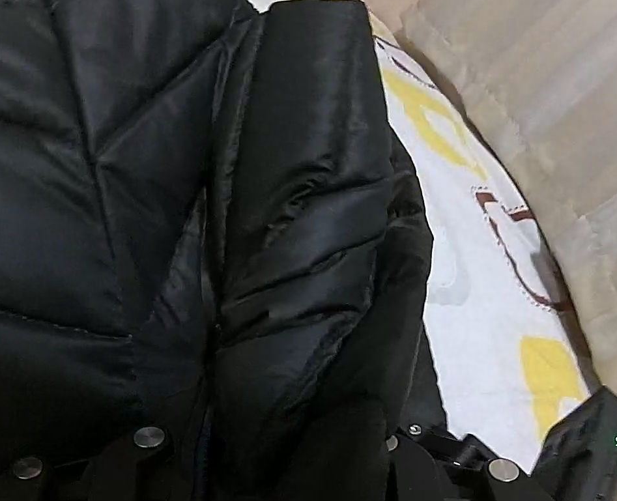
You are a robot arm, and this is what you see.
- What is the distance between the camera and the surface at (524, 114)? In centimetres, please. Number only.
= 69.3
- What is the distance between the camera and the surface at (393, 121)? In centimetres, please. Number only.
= 54.1
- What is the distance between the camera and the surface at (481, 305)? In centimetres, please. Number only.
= 39.9
